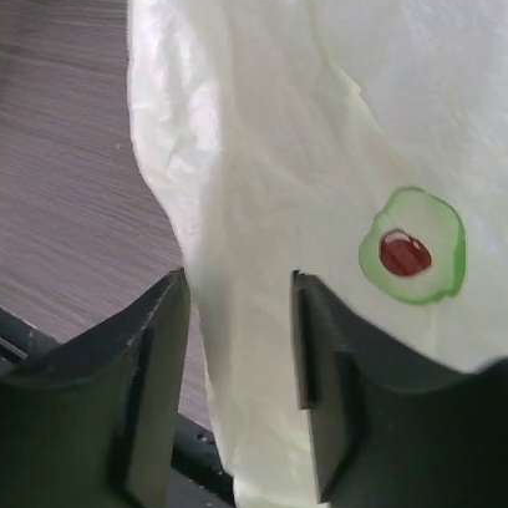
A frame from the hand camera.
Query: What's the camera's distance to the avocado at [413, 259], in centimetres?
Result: Looks like 29.3 centimetres.
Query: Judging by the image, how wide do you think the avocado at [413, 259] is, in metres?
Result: It's about 0.060 metres across.
